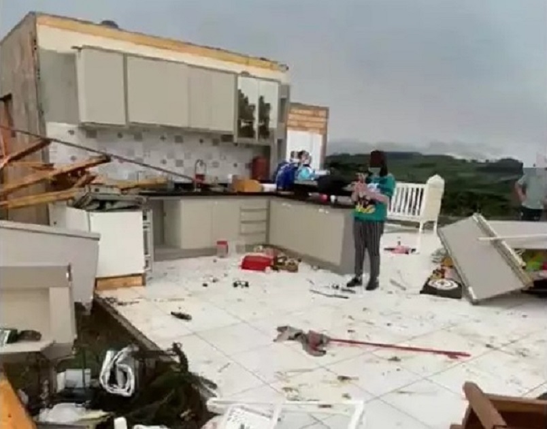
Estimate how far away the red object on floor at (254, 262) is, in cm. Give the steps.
Endpoints: (241, 261), (271, 264)
Real size ≈ 32.7 cm
Apparent size = √((271 - 241)² + (264 - 261)²) = 30 px
Focal length ≈ 440 px
Distance from the camera = focal length × real size / apparent size = 440 × 32.7 / 30 = 479.6 cm
